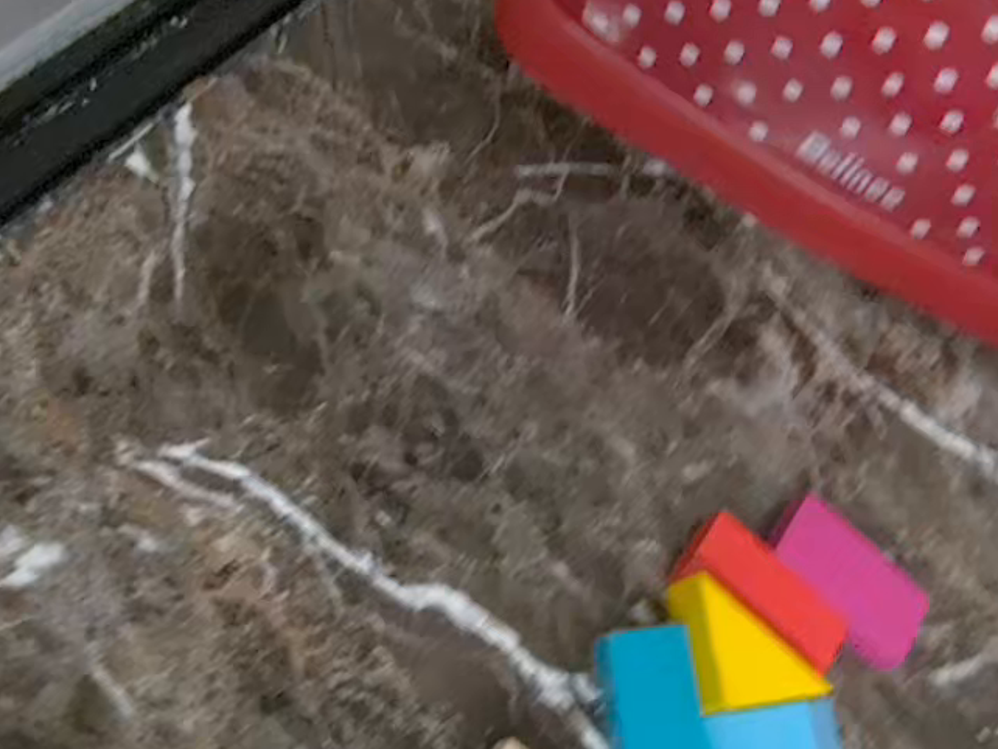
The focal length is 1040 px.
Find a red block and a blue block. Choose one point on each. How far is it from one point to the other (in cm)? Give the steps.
Red block: pixel (722, 552), depth ≈ 36.1 cm
Blue block: pixel (649, 662), depth ≈ 34.1 cm
Offset across the image ≈ 4.1 cm
Depth offset = 36.1 − 34.1 = 2.0 cm
Distance = √(offset across the image² + depth offset²) = √(4.1² + 2.0²) = 4.6 cm
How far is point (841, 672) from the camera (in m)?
0.380
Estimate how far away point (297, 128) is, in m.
0.372
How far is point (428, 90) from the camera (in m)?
0.395
